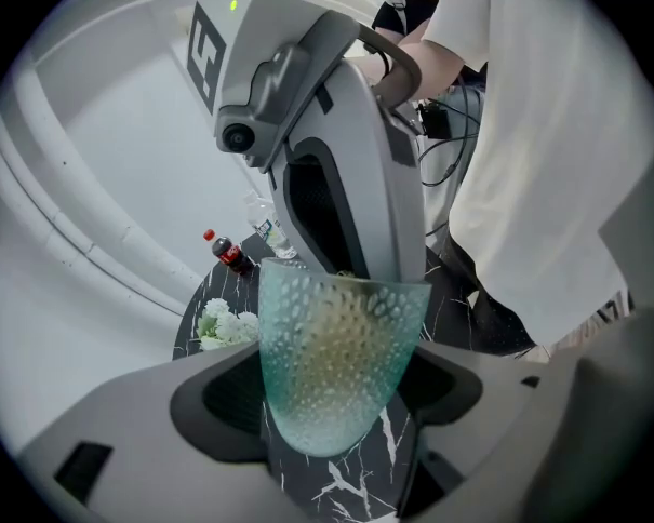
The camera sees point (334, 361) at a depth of 69 mm.
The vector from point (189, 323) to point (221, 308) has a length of 290 mm.
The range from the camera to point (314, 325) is 68 mm.
